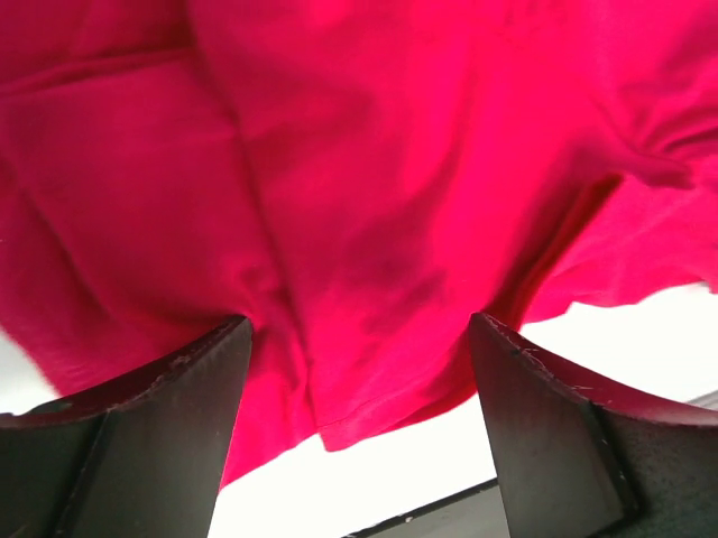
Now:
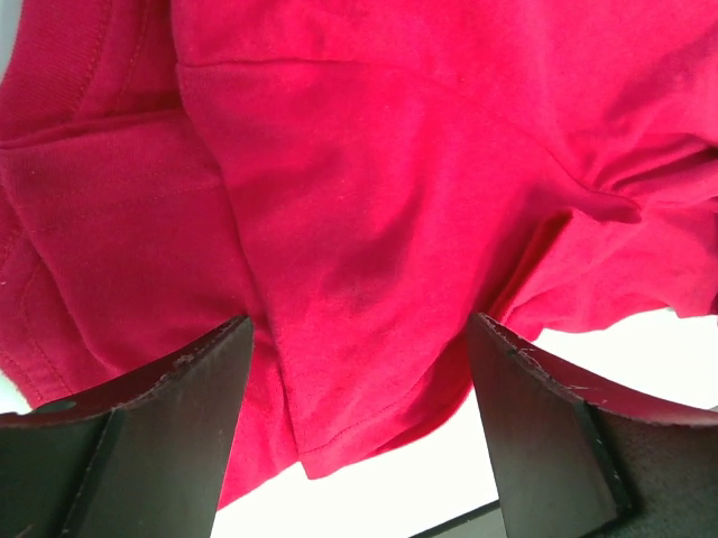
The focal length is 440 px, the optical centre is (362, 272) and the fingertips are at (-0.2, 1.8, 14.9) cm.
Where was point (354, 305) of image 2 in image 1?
[380, 273]
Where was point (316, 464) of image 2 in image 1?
[335, 437]
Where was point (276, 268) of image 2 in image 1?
[298, 231]
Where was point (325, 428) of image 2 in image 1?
[346, 401]
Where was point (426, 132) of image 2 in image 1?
[468, 80]
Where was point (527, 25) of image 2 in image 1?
out of view
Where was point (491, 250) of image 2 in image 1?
[530, 216]
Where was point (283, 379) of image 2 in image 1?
[303, 350]
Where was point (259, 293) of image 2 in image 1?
[280, 258]
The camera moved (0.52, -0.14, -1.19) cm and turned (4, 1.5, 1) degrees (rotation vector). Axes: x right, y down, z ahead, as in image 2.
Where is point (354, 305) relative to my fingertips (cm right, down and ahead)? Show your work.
Same point in image 1: (380, 273)
Lens distortion: small
With the camera's turn undone = (380, 273) rotated by (-4, -1.5, -1) degrees = (369, 304)
Disparity in x = 369 - 354 = 15 px
Pixels from centre = 369 - 362 = 7 px
Depth = (focal length · move right - pixels from centre · move ahead) / disparity = (440 · 0.52 - 7 · (-1.19)) / 15 = (228.8 - (-8.33)) / 15 = 237.13 / 15 = 15.8 cm
Right of the camera = (x - centre x) · depth / focal length = (354 - 362) · 15.8 / 440 = -0.3 cm
Down from the camera = (y - centre y) · depth / focal length = (305 - 272) · 15.8 / 440 = 1.2 cm
Offset = (right, down, depth) - fingertips = (-0.3, 1.2, 15.8) - (-0.2, 1.8, 14.9) = (-0.1, -0.6, 0.9) cm
Between the fingers? maybe
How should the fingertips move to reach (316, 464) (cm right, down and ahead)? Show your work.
Same point in image 1: (335, 437)
Lens distortion: small, but there's too little parallax to triangulate reliably
Depth by eye ≈ 18.5 cm
Right of the camera = (x - centre x) · depth / focal length = (316 - 362) · 18.5 / 440 = -1.9 cm
Down from the camera = (y - centre y) · depth / focal length = (464 - 272) · 18.5 / 440 = 8.1 cm
Offset = (right, down, depth) - fingertips = (-1.9, 8.1, 18.5) - (-0.2, 1.8, 14.9) = (-1.7, 6.3, 3.6) cm
Between the fingers? no
